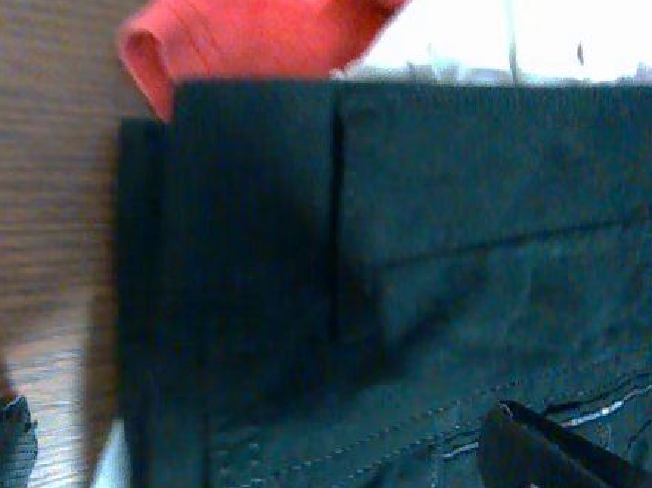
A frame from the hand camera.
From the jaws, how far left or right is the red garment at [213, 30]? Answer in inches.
Left by 0.4 inches.
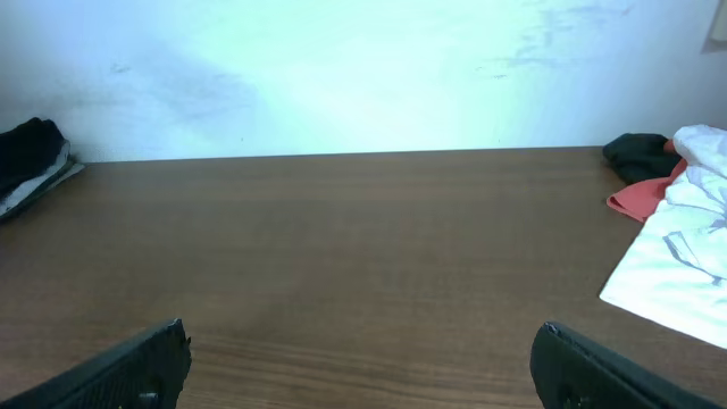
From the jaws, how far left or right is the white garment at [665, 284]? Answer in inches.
Right by 10.5 inches.
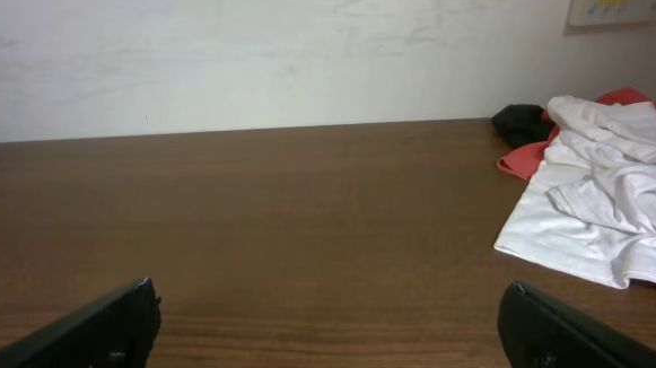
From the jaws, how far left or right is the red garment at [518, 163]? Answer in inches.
Right by 9.3 inches.
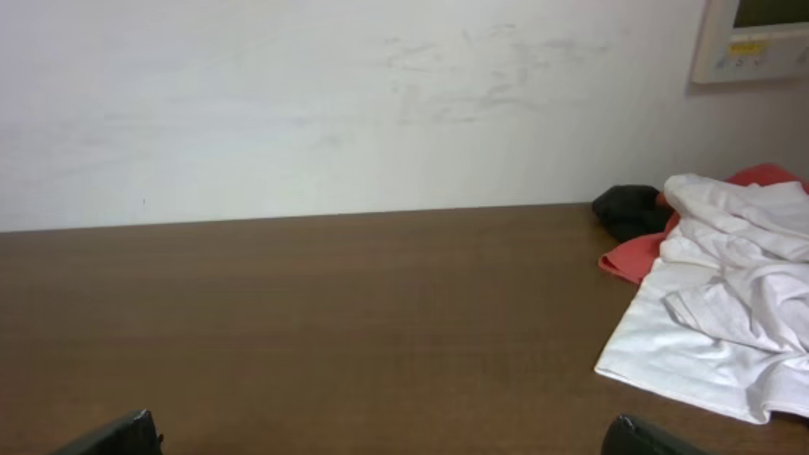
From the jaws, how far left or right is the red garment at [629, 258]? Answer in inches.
Right by 9.5 inches.
